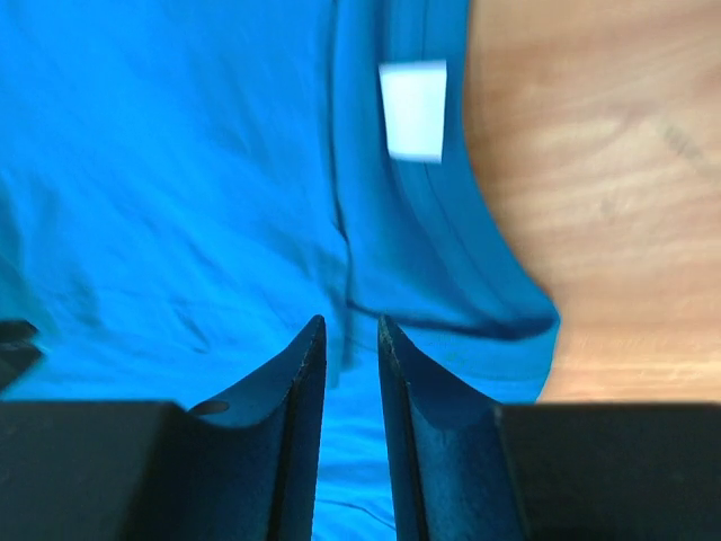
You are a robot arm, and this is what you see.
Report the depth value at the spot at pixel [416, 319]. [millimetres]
168 millimeters

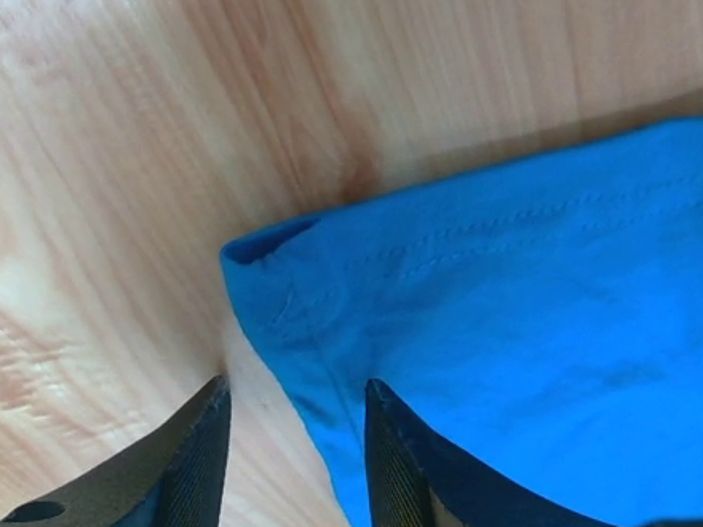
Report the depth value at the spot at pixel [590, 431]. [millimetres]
183 millimeters

